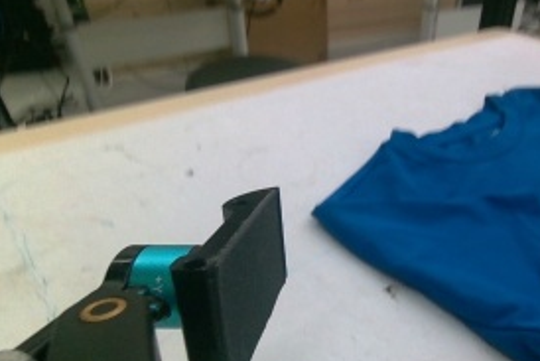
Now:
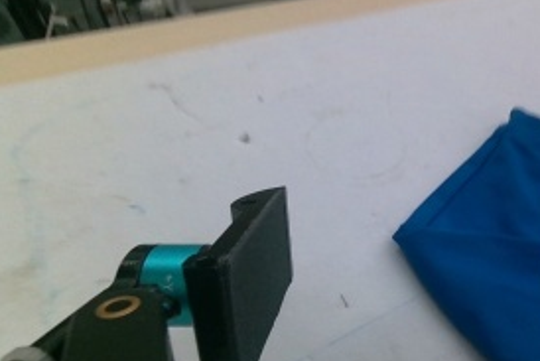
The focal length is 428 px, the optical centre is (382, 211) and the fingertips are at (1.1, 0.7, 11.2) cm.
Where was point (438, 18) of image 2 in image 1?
[334, 86]
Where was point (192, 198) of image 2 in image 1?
[153, 214]
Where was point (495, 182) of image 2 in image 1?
[383, 174]
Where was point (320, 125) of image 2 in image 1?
[248, 159]
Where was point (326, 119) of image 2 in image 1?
[252, 155]
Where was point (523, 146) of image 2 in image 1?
[400, 151]
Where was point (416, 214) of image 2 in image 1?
[328, 200]
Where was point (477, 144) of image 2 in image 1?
[368, 156]
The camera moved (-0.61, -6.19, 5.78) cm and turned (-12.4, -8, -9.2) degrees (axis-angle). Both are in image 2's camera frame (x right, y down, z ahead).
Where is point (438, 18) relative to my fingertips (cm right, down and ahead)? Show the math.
Match in image 1: (334, 86)
Lens distortion: small
With the camera's turn undone = (334, 86) rotated by (12.4, 8, 9.2) degrees = (423, -24)
Disparity in y = -24 − 18 = -42 px
Pixels from centre = -24 − 211 = -235 px
Depth = (focal length × move down − pixels from centre × move ahead) ÷ disparity = (428 × (-6.19) − (-235) × 5.78) ÷ (-42) = (-2649.32 − (-1358.3)) ÷ (-42) = -1291.02 ÷ (-42) = 30.7 cm
Right of the camera = (x − centre x) × depth ÷ focal length = (438 − 382) × 30.7 ÷ 428 = 4.0 cm
Down from the camera = (y − centre y) × depth ÷ focal length = (18 − 211) × 30.7 ÷ 428 = -13.8 cm
Offset = (right, down, depth) − fingertips = (4.0, -13.8, 30.7) − (1.1, 0.7, 11.2) = (2.9, -14.5, 19.5) cm
If I closed now, would that point be between the fingertips? no
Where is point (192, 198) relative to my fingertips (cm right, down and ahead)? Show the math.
Match in image 1: (153, 214)
Lens distortion: small
With the camera's turn undone = (153, 214) rotated by (12.4, 8, 9.2) degrees = (229, 92)
Disparity in y = 92 − 198 = -106 px
Pixels from centre = 92 − 211 = -119 px
Depth = (focal length × move down − pixels from centre × move ahead) ÷ disparity = (428 × (-6.19) − (-119) × 5.78) ÷ (-106) = (-2649.32 − (-687.82)) ÷ (-106) = -1961.5 ÷ (-106) = 18.5 cm
Right of the camera = (x − centre x) × depth ÷ focal length = (192 − 382) × 18.5 ÷ 428 = -8.2 cm
Down from the camera = (y − centre y) × depth ÷ focal length = (198 − 211) × 18.5 ÷ 428 = -0.6 cm
Offset = (right, down, depth) − fingertips = (-8.2, -0.6, 18.5) − (1.1, 0.7, 11.2) = (-9.3, -1.3, 7.3) cm
If I closed now, would that point be between the fingertips? no
